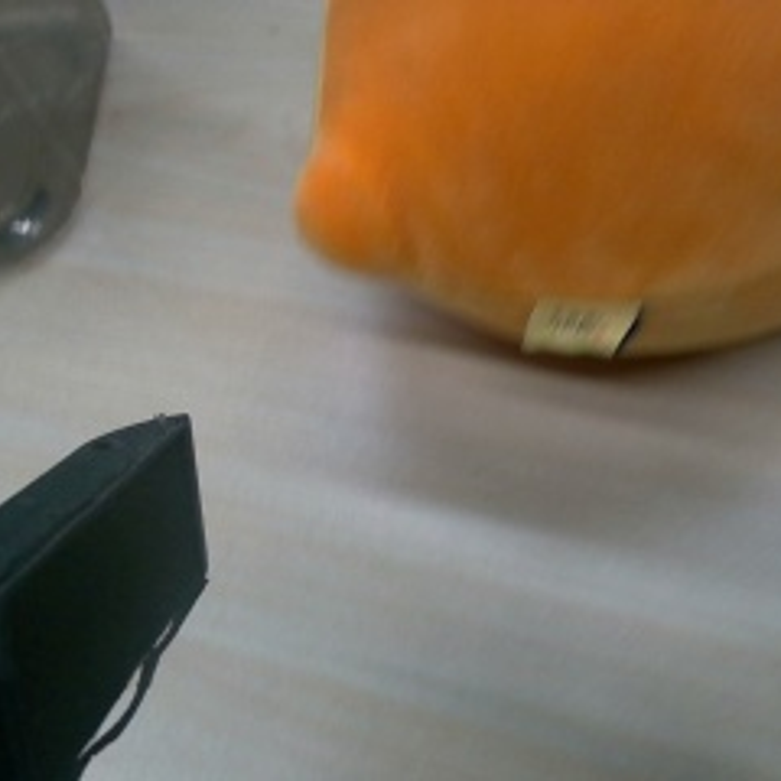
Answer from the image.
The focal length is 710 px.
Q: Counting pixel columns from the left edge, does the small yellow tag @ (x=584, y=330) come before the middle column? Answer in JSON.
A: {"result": "no"}
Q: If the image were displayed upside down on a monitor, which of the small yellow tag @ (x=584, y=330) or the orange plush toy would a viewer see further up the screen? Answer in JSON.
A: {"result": "the small yellow tag"}
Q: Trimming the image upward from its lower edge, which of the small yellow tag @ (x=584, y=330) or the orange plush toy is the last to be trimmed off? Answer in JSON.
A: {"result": "the orange plush toy"}
